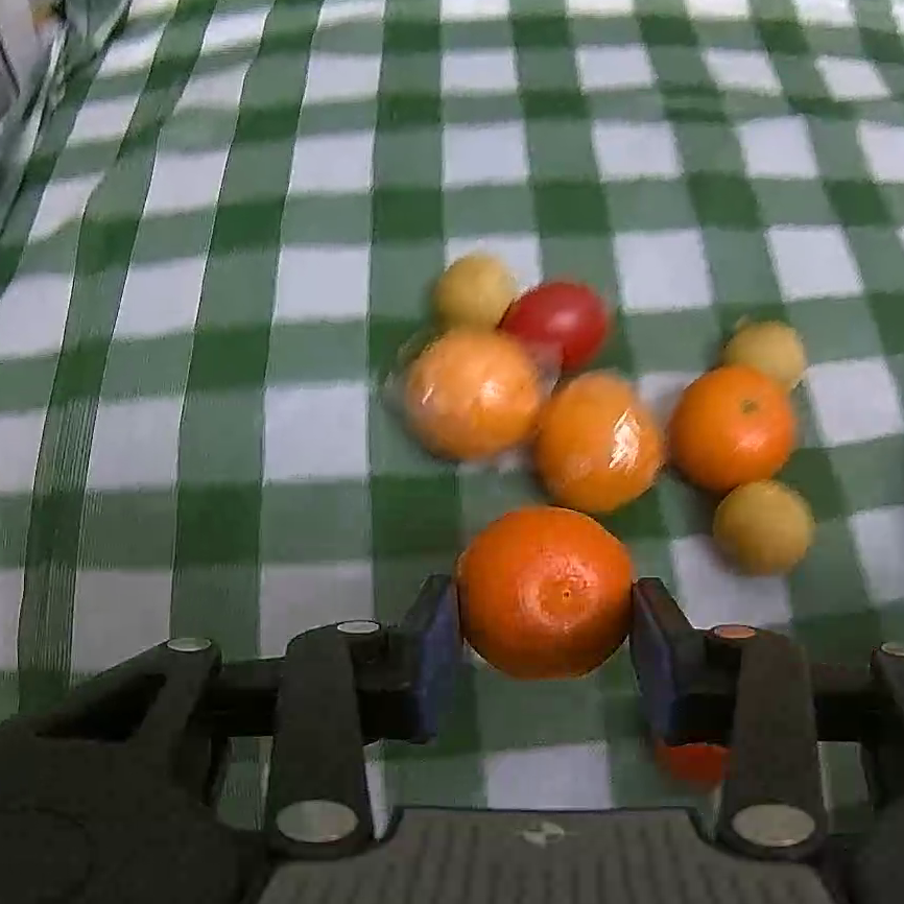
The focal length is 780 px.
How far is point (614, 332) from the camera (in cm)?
26.8
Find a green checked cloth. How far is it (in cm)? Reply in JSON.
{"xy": [886, 33], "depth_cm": 36.1}
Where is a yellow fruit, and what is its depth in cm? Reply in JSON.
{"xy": [765, 523], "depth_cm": 21.5}
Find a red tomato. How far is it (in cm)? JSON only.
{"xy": [562, 316], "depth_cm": 24.0}
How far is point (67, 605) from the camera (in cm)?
20.0
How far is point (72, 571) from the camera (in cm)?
20.5
